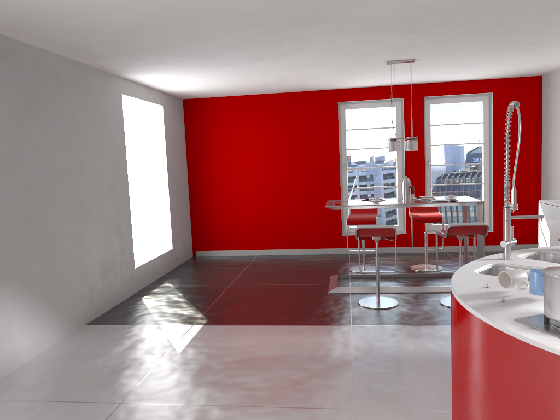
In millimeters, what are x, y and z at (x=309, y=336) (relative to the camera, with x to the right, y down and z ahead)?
(255, 1098, 4223)

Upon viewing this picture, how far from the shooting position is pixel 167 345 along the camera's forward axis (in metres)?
4.14

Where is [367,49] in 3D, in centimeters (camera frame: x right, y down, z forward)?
(88, -161, 487)

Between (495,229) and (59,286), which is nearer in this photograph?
(59,286)

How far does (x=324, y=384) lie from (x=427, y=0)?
2762mm

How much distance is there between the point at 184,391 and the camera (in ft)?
10.8

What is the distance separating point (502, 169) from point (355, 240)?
2.45 m

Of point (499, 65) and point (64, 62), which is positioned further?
point (499, 65)

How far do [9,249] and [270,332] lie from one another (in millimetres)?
2249

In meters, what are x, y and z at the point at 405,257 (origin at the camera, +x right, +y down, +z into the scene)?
(1.88, 0.72, 7.27)

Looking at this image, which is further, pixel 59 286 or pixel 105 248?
pixel 105 248

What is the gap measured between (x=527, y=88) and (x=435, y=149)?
155 centimetres

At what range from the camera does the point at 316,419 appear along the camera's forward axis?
2859 mm

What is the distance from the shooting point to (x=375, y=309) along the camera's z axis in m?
4.88

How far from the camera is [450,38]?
456 centimetres

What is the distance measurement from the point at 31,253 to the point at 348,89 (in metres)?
5.18

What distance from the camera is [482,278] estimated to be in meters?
2.49

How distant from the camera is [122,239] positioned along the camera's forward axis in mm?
5650

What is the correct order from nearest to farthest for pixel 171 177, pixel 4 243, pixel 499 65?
pixel 4 243
pixel 499 65
pixel 171 177

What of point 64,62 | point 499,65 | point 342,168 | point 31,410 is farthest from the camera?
point 342,168

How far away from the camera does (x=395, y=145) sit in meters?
5.50

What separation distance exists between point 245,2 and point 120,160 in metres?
3.00

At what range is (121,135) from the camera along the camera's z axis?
569cm
